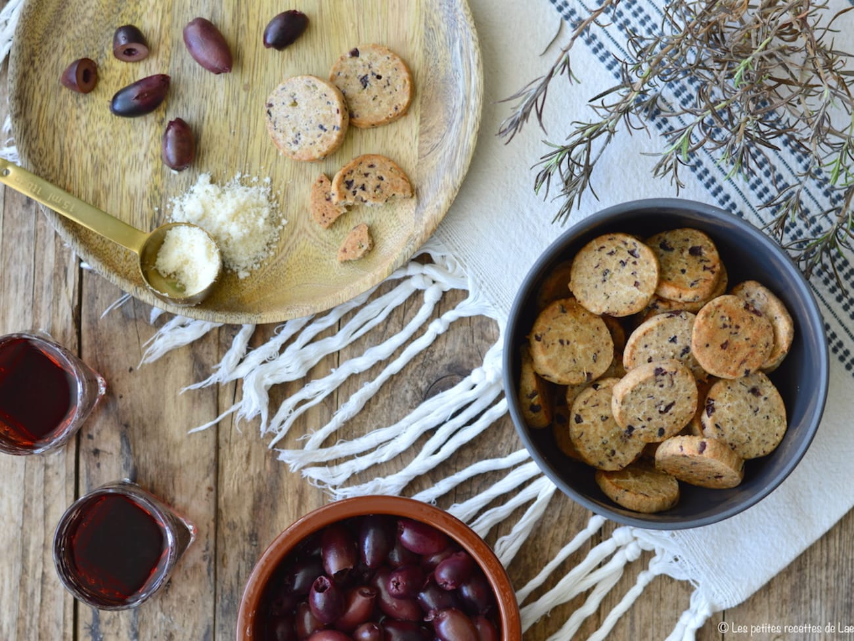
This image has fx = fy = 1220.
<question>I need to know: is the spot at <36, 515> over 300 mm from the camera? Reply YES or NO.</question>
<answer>YES</answer>
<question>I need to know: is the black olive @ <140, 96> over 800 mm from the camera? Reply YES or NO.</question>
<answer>NO</answer>
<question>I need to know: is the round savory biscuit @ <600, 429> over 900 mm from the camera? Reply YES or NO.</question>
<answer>NO</answer>
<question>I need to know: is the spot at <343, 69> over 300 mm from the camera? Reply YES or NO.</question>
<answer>YES</answer>
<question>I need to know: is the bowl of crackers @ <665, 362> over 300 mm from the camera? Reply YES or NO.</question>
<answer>YES</answer>
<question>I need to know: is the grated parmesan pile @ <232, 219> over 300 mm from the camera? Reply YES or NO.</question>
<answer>YES</answer>
